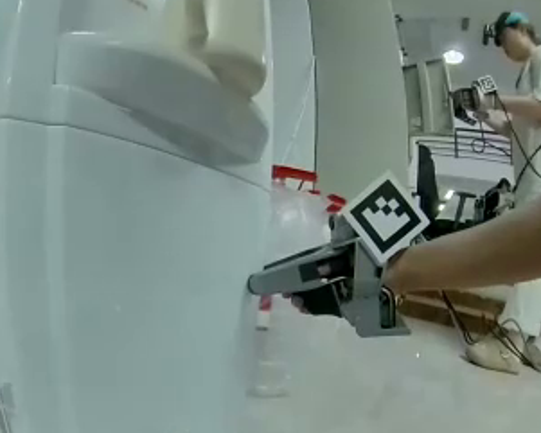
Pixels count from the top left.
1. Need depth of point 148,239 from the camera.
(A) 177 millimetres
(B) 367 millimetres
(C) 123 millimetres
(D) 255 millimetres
(A) 177 millimetres
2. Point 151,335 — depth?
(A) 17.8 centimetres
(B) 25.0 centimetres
(A) 17.8 centimetres
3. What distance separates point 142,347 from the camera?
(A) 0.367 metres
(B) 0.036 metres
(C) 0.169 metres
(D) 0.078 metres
(C) 0.169 metres
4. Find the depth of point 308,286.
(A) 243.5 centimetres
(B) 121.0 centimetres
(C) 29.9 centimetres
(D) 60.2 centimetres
(C) 29.9 centimetres
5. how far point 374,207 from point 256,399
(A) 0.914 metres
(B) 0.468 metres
(B) 0.468 metres
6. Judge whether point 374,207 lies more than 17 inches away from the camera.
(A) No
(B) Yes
(A) No
